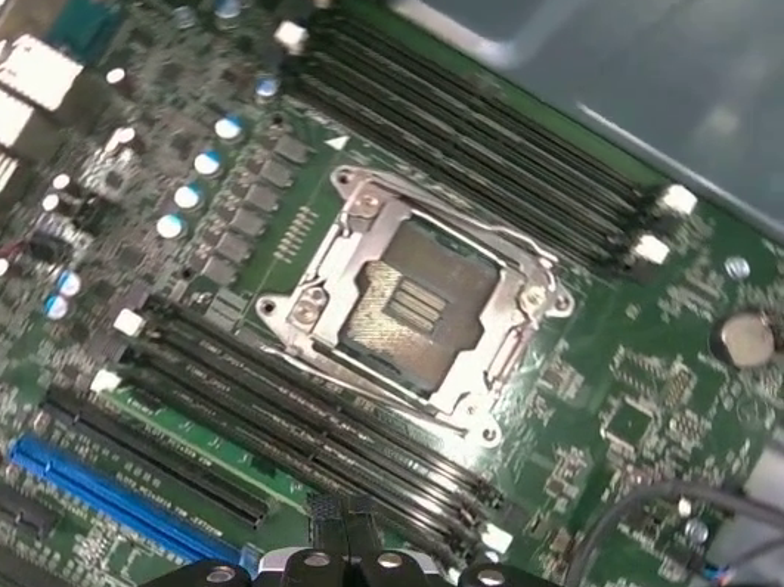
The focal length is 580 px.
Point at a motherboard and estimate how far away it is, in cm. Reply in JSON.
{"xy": [324, 263], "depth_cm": 21.3}
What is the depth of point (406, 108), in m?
0.216
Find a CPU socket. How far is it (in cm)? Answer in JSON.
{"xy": [420, 301], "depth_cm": 21.6}
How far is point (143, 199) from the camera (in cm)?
21.7
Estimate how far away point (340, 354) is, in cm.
21.0
